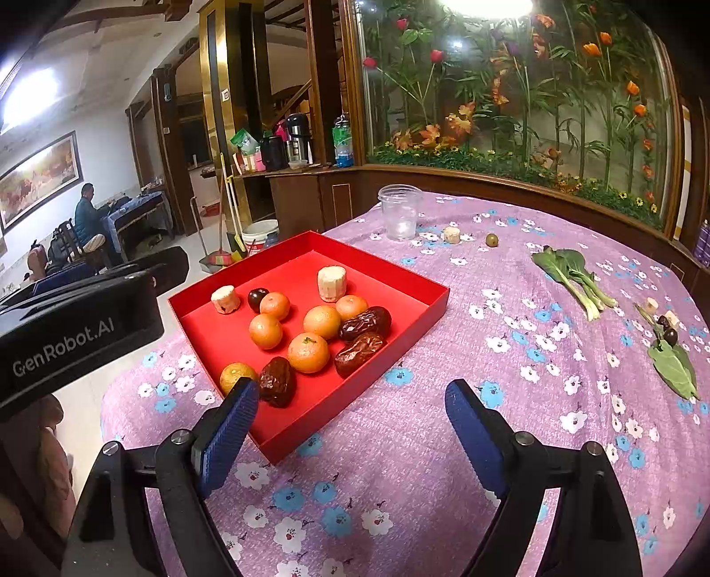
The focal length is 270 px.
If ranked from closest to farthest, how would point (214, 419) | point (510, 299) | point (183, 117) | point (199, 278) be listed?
point (214, 419), point (510, 299), point (199, 278), point (183, 117)

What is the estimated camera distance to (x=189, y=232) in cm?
316.9

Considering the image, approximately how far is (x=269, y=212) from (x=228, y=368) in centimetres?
223.4

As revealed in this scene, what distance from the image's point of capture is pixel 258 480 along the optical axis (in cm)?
15.8

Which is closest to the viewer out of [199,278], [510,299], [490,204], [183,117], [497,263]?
[510,299]

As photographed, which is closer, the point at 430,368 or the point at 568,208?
the point at 430,368

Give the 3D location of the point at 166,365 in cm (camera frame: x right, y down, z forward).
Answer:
(-20.7, 6.7, 25.0)

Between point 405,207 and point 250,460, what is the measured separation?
416 millimetres

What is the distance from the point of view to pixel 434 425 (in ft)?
0.61

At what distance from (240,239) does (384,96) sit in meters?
1.57

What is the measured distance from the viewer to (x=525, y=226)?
50.7 cm

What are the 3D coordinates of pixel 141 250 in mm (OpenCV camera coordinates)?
(-2950, -788, 2954)

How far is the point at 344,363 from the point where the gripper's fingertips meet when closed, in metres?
0.09

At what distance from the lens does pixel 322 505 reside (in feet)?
0.47

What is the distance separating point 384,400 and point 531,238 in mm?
470

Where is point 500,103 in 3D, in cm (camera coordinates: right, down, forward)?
(70.4, -95.7, 86.8)

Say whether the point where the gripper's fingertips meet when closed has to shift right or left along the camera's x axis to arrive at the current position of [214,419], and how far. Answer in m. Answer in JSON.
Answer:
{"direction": "left", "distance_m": 0.047}

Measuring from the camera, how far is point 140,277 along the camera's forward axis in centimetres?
5.8

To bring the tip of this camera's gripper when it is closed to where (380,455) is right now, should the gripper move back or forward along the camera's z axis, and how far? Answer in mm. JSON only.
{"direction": "forward", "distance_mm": 43}

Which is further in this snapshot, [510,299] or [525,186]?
[525,186]

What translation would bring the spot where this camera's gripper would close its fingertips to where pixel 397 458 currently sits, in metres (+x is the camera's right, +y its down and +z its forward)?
(0.032, 0.071, 0.040)

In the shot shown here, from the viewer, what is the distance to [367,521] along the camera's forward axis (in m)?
0.13

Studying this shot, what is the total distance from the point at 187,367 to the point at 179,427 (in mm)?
79

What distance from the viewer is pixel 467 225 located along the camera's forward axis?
50.5 cm

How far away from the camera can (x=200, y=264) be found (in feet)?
7.19

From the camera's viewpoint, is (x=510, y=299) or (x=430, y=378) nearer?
(x=430, y=378)

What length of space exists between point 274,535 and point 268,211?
2349 mm
